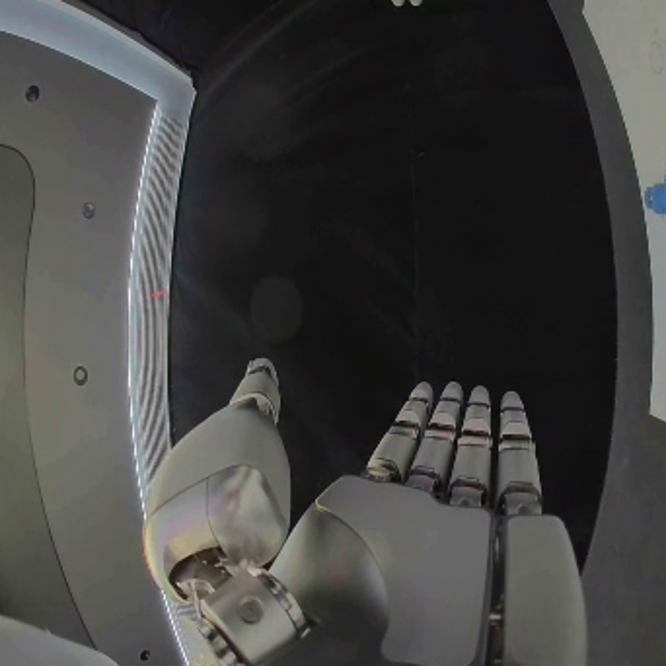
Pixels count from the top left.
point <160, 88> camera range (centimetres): 109.7
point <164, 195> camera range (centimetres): 119.1
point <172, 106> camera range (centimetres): 116.3
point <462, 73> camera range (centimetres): 49.7
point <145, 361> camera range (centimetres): 113.6
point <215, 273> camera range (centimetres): 100.1
